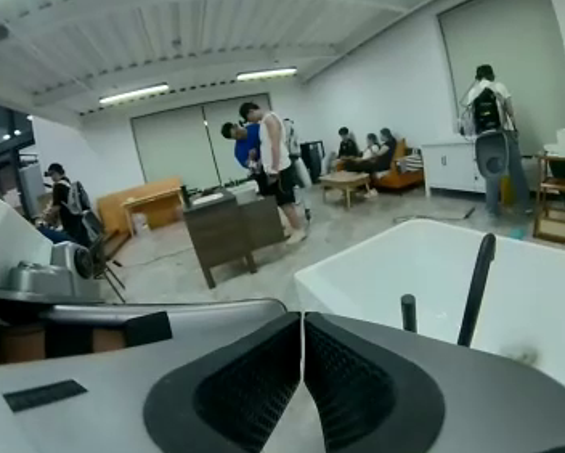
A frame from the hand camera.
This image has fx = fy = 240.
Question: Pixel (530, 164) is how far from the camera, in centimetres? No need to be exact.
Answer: ~181 cm

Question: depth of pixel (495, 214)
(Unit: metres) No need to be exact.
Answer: ~1.92 m

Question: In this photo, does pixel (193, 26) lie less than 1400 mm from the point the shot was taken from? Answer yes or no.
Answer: no

